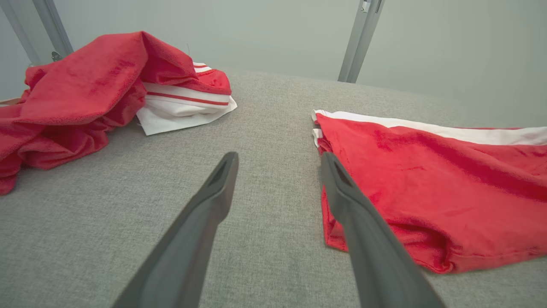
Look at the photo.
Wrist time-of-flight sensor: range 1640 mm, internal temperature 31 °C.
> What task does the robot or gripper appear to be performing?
It appears to be handling or folding pieces of cloth.
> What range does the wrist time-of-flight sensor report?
The wrist time-of-flight sensor reports a range of 1640 mm.
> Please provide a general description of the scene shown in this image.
Two gripper fingers extend over a grey, fabric-like surface. A crumpled heap of red and white cloth lies on the left, and a flatter red and white piece of cloth lies on the right. Pale panels with metal posts stand in the background.
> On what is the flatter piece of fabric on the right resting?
On the grey surface
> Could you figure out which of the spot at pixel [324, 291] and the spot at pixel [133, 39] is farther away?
the spot at pixel [133, 39]
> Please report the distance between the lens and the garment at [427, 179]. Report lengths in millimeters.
206 millimetres or so.
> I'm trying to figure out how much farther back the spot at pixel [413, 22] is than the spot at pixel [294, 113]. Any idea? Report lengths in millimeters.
Around 279 millimetres deeper.
